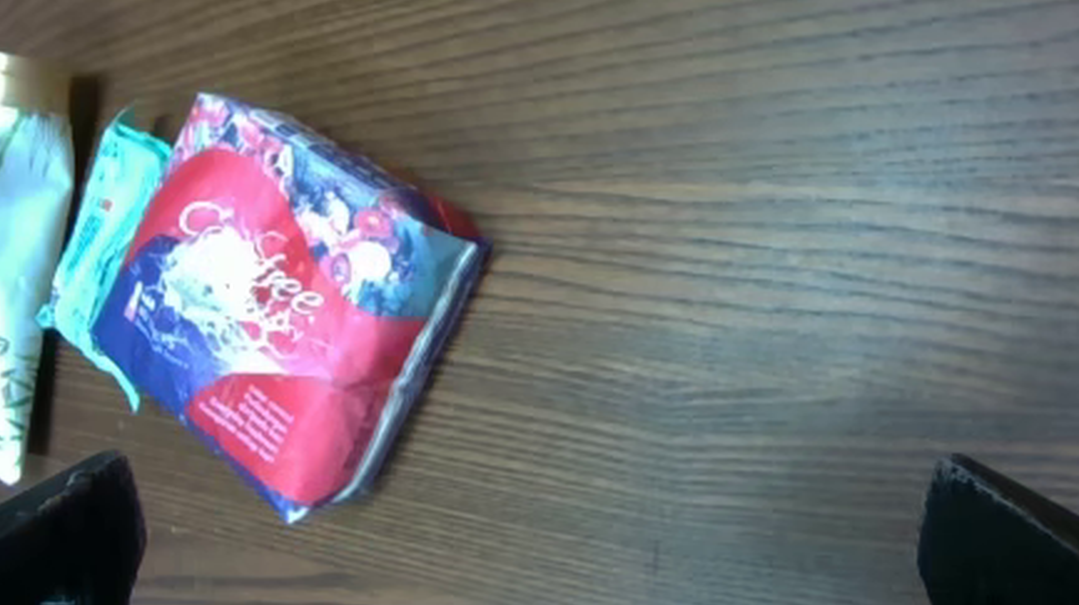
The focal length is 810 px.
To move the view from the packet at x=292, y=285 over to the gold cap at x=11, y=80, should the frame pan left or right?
left
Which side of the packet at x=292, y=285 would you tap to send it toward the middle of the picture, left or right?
left
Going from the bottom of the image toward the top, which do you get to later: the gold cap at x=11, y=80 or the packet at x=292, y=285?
the gold cap
